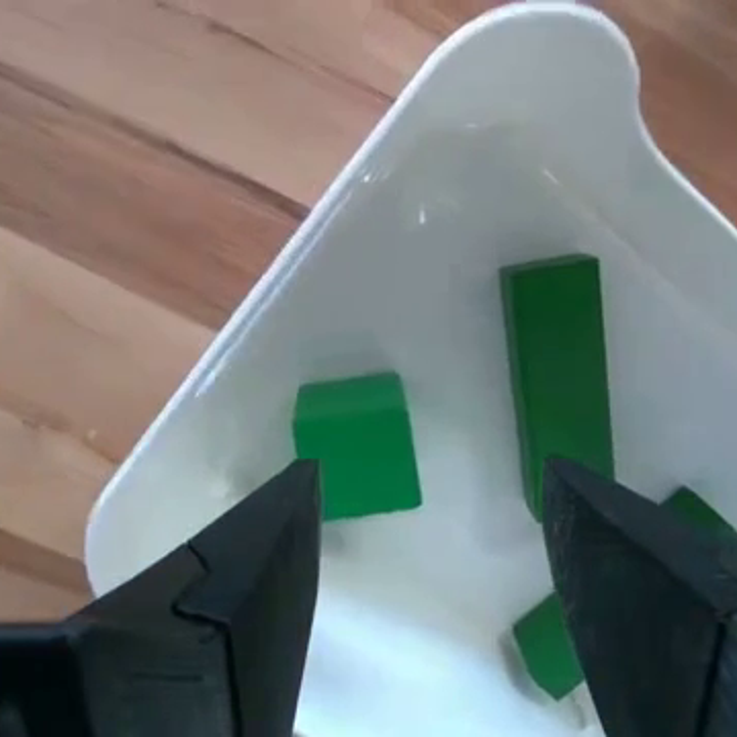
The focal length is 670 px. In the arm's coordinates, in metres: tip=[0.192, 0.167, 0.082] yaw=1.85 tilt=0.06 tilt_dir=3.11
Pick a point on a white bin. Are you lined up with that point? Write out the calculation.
White bin: at (383, 267)
Where the gripper would land: (405, 336)
Error right in the picture ≈ -0.007 m
Error up in the picture ≈ 0.021 m
Picture right, in the arm's axes = (cos(yaw), sin(yaw)) = (cos(1.85), sin(1.85)) = (-0.276, 0.961)
Picture up, in the arm's axes = (-sin(yaw), cos(yaw)) = (-0.961, -0.276)
Move = error right × picture right + error up × picture up = -0.007 × (-0.276, 0.961) + 0.021 × (-0.961, -0.276) = (-0.018, -0.013) m
Goal = tip + move = (0.192, 0.167) + (-0.018, -0.013) = (0.174, 0.154) m
Length of the move = √((-0.018)² + (-0.013)²) = 0.022 m
Lined up (within 0.02 m)? 0.022 ≥ 0.02, so no
